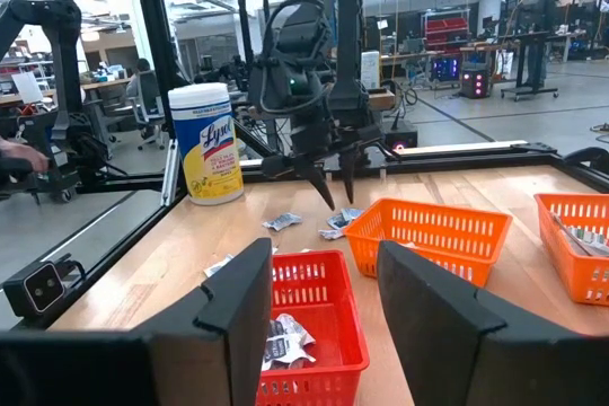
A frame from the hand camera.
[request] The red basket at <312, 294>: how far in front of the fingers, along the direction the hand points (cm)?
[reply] 24.0 cm
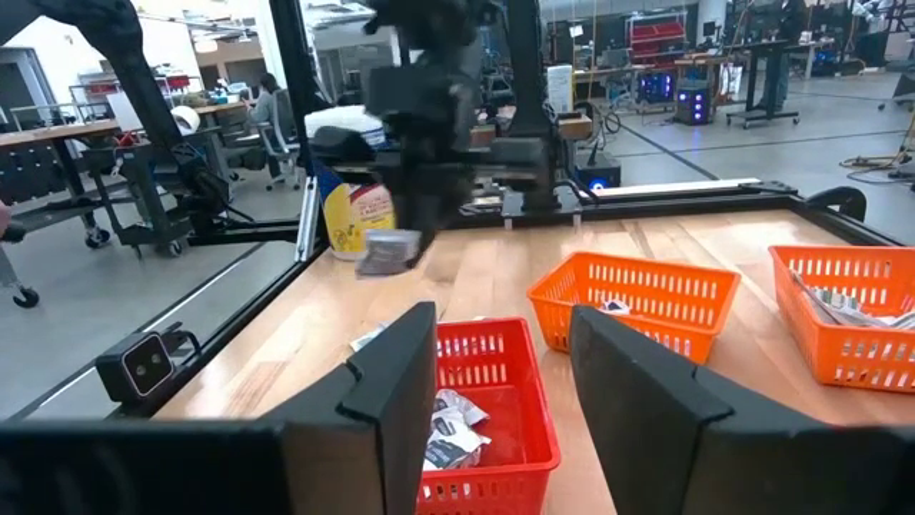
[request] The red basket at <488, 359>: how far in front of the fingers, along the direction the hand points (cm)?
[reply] 23.0 cm
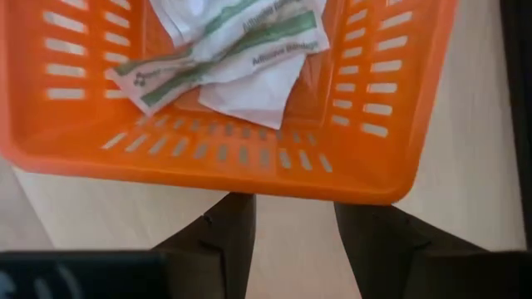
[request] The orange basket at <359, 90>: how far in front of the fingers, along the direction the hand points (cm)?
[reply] 0.9 cm
